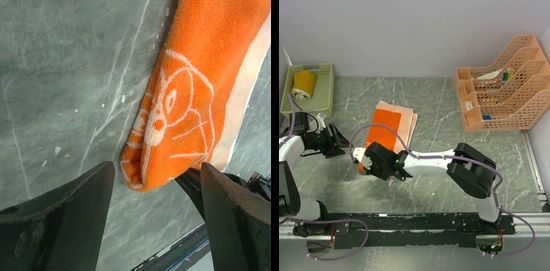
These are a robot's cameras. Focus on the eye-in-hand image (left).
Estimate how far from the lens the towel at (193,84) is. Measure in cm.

22.7

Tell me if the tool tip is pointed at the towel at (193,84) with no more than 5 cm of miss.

yes

